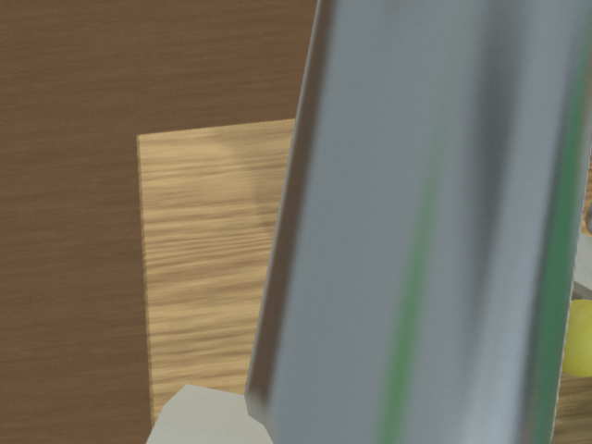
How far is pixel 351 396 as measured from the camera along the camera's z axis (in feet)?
0.560

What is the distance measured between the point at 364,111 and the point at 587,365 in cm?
40.0

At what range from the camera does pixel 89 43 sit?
6.574 feet

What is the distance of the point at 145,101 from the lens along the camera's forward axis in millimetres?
1922

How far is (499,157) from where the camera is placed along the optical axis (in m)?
0.177

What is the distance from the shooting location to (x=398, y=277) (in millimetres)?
173

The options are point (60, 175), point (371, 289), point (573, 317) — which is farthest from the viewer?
point (60, 175)

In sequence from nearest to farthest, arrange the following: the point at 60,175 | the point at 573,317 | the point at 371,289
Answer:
the point at 371,289 → the point at 573,317 → the point at 60,175

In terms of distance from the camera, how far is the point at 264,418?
18.2 centimetres

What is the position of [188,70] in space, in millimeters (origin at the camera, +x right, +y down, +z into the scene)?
(-209, -293, 1964)

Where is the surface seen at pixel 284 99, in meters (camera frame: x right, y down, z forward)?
(-0.022, -0.233, 1.923)

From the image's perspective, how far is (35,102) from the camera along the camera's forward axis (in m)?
1.921

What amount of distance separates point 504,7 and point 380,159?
0.035 metres

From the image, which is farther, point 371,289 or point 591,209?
point 591,209

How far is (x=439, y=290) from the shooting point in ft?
0.564

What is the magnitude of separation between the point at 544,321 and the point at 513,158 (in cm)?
3.0

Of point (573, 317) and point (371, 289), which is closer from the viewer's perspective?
point (371, 289)

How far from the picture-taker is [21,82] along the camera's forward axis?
1948 millimetres

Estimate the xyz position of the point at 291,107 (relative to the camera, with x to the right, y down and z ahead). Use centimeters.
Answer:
(-0.8, -21.6, 191.2)

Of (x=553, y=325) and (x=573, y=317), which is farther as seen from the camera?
(x=573, y=317)

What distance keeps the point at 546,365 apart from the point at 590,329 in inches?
14.87

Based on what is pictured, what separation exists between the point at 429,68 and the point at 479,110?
12 mm

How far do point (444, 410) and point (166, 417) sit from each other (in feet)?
0.163
